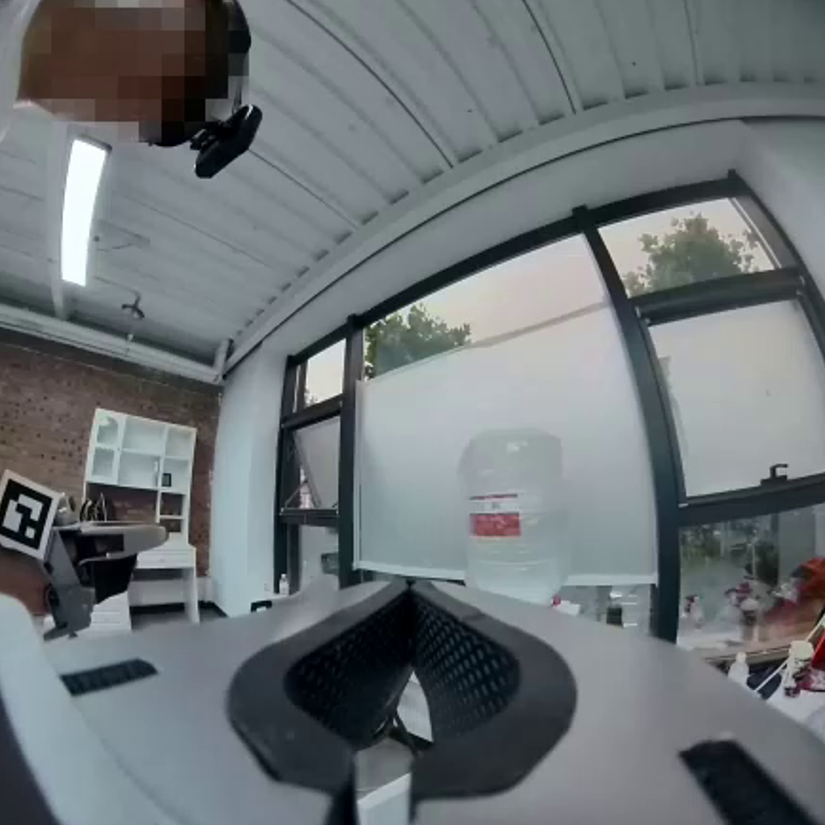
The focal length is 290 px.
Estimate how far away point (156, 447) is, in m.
2.204
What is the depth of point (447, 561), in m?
1.400
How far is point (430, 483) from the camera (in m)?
1.529
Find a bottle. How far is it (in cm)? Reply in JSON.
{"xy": [512, 472], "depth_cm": 64.4}
